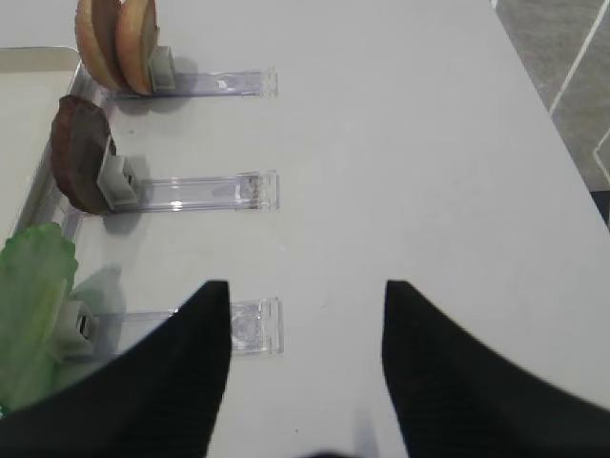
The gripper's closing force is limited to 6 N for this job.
How far does point column 54, row 315 lie from the point of view of this shot? Use centimeters. -> 29.0 centimetres
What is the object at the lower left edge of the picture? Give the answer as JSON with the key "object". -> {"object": "lettuce leaf"}
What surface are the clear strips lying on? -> On the white tabletop
Checking: how far is the lettuce leaf at pixel column 33, row 304 from my camera right now? Use centimeters. -> 27.5 centimetres
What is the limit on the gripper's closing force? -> The closing force is limited to 6 N.
Would you say point column 191, row 441 or point column 520, row 282 is farther from the camera? -> Point column 520, row 282
Depth estimate for the point at pixel column 250, row 327, please. Use centimeters. -> 33.6 centimetres
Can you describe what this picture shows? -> Toy burger pieces, including bun pieces, a brown patty and a green lettuce leaf, stand along the left side of a white tabletop by white blocks and clear strips, with dark gripper fingers at the bottom.
